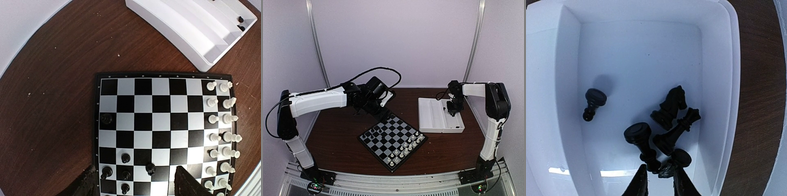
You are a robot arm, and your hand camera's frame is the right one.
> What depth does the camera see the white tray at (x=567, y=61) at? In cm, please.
7.7
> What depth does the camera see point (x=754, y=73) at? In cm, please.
12.0
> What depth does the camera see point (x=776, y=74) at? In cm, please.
12.7
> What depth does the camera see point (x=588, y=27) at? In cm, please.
8.9
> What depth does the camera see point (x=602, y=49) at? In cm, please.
9.4
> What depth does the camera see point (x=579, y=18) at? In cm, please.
7.9
